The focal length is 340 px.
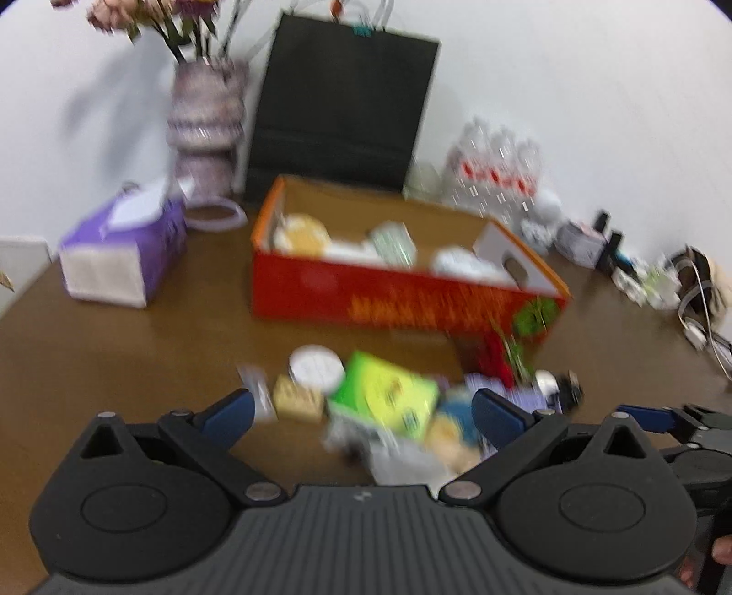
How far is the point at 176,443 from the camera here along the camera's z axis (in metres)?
0.073

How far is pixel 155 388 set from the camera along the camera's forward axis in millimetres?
214

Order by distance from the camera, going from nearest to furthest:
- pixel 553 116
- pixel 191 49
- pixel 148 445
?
pixel 148 445 → pixel 191 49 → pixel 553 116

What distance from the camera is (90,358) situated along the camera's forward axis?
0.701 ft

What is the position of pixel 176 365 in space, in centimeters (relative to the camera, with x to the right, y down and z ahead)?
(-14.7, 4.6, 23.7)

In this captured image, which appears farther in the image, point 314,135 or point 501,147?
point 501,147

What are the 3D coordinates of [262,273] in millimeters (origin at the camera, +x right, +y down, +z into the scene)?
(-83, -28, 271)

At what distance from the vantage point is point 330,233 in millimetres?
496

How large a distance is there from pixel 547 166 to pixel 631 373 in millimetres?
499

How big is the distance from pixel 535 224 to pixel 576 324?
0.319m

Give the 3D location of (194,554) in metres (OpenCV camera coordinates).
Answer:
(-0.027, 0.039, 0.038)

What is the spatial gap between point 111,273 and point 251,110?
41.2 cm

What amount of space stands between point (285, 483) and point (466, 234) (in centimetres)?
45.8

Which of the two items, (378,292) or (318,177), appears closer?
(378,292)

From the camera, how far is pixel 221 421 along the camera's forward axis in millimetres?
104

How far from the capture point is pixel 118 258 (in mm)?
244

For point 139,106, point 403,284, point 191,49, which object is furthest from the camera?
point 139,106

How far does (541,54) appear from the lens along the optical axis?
489mm

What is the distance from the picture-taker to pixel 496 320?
13.10 inches

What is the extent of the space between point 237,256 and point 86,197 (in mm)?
531

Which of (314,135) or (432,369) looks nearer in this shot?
(432,369)

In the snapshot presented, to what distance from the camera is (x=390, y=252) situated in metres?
0.367

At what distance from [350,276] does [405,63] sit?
1.242 feet
